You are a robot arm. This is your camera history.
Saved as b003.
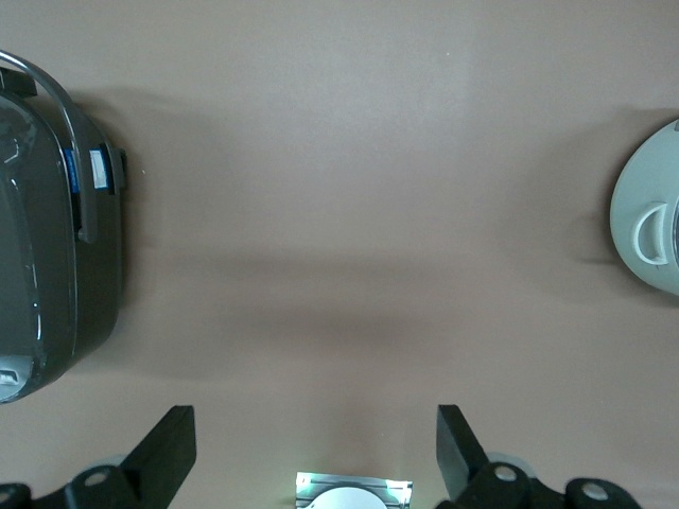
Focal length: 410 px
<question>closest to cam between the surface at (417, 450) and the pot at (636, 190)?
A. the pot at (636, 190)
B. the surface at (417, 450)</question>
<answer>A.</answer>
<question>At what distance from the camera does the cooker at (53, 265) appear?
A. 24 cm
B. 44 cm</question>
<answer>B.</answer>
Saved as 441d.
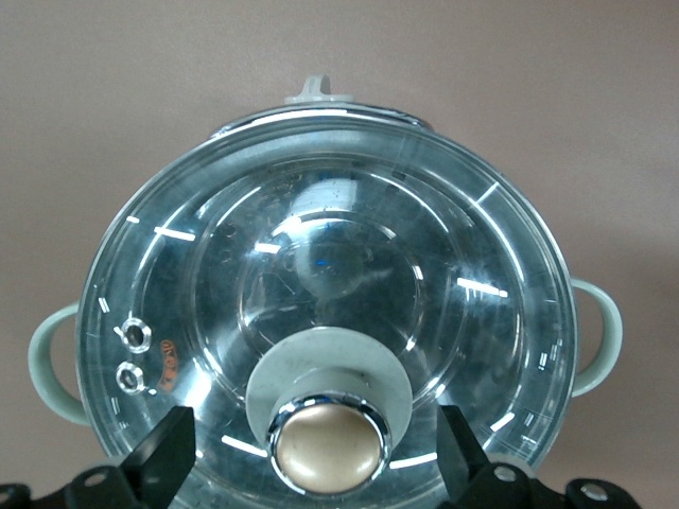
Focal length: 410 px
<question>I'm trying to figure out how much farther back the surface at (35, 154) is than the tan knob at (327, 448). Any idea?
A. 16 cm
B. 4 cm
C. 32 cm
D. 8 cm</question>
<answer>A.</answer>
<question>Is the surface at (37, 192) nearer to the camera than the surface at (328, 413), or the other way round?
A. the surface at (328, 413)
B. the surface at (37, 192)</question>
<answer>A.</answer>
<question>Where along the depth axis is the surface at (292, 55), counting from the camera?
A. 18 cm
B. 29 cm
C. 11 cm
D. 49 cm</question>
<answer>B.</answer>
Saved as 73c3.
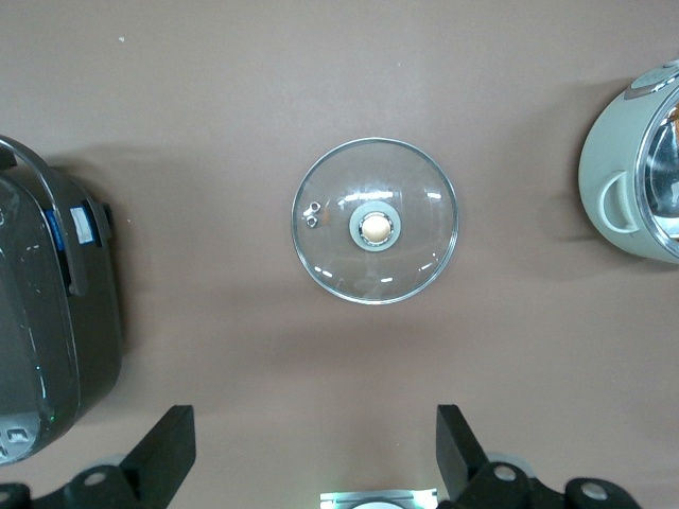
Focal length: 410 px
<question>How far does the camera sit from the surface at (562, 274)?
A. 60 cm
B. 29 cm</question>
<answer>A.</answer>
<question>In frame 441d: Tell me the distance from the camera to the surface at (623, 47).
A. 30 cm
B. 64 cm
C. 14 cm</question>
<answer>A.</answer>
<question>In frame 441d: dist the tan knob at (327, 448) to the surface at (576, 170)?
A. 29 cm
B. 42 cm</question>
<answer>A.</answer>
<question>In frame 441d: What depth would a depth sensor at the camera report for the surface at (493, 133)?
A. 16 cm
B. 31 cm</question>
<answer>B.</answer>
